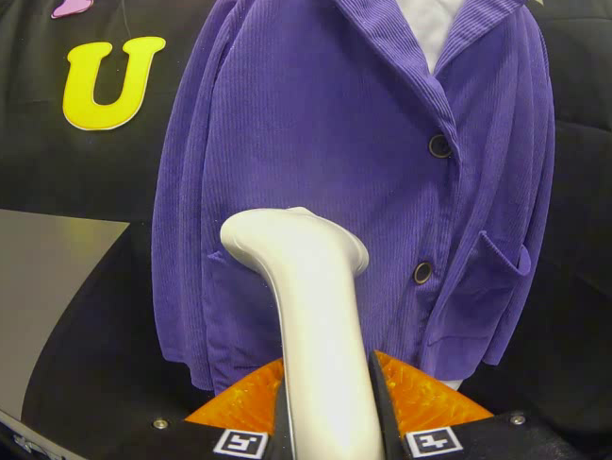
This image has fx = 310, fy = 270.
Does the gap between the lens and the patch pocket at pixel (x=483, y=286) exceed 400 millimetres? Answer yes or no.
No.
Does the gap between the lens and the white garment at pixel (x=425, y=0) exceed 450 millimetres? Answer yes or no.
No.
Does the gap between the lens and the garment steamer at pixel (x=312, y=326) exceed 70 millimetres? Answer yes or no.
Yes.
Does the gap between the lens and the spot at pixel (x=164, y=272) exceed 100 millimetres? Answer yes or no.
Yes.
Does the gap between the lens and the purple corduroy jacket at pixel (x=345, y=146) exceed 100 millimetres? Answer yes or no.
Yes.
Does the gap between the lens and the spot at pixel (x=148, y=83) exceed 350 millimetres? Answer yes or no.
Yes.
